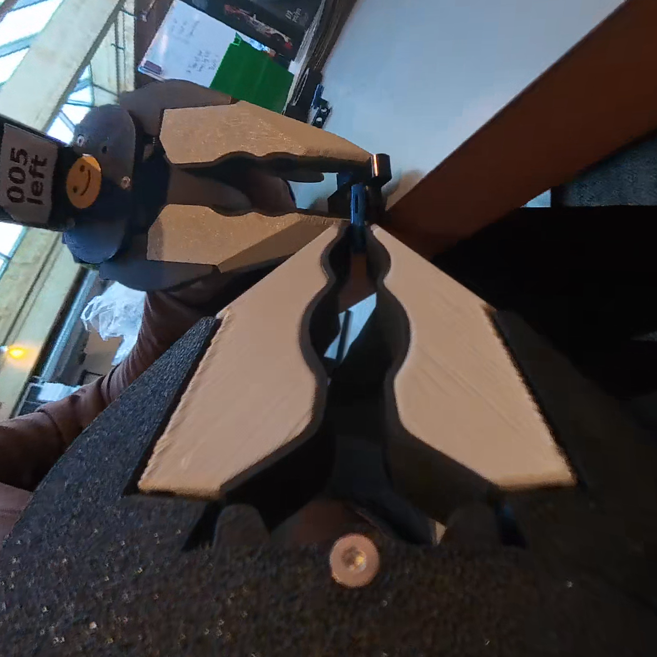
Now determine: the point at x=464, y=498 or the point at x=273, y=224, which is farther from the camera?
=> point at x=273, y=224
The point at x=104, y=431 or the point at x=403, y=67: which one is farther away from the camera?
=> point at x=403, y=67
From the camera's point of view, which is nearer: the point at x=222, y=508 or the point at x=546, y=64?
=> point at x=222, y=508
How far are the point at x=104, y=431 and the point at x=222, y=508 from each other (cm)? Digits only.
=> 2.5
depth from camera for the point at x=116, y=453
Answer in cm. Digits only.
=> 7.3
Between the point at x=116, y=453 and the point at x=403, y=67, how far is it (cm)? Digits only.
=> 18.7
